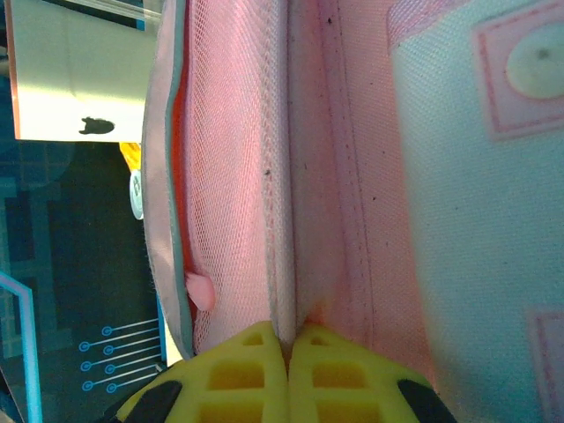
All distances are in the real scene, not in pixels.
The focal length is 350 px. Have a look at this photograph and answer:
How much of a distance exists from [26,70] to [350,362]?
434mm

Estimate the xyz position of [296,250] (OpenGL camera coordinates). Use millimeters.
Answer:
(3, -9, -84)

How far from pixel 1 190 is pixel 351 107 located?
0.677 metres

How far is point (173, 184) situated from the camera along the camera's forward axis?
0.120 metres

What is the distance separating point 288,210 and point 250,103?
0.030 metres

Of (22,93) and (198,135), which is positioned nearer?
(198,135)

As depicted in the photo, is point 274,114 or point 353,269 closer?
point 274,114

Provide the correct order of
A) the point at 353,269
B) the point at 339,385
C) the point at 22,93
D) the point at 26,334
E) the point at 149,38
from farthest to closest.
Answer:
the point at 26,334, the point at 149,38, the point at 22,93, the point at 353,269, the point at 339,385

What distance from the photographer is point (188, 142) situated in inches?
4.58

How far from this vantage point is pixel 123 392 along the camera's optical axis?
669mm

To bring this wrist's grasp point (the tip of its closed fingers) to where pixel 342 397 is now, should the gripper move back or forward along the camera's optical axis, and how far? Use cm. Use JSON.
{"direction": "back", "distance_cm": 3.5}

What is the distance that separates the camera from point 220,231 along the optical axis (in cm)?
10.6

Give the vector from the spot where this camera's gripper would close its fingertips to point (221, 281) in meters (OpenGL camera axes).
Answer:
(-0.021, 0.014, -0.014)

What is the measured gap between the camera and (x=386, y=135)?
100mm

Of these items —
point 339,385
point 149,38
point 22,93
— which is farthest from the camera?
point 149,38

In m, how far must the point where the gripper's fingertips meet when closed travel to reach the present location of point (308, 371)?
0.027

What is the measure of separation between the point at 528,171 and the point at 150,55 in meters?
0.483

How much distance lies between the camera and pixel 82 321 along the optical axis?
63.2 cm

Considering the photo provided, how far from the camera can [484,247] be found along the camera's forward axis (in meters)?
0.083

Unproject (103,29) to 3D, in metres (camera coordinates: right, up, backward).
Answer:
(-0.222, 0.229, -0.421)

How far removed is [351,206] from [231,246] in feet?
0.126

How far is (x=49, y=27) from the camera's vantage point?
378 millimetres

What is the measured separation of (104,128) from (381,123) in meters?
0.445

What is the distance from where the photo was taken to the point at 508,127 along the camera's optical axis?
77 mm

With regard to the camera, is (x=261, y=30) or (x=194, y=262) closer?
(x=261, y=30)

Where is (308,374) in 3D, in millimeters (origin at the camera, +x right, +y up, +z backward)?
(5, -30, -66)

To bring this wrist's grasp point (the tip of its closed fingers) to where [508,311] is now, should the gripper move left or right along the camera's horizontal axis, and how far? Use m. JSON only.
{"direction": "right", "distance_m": 0.052}
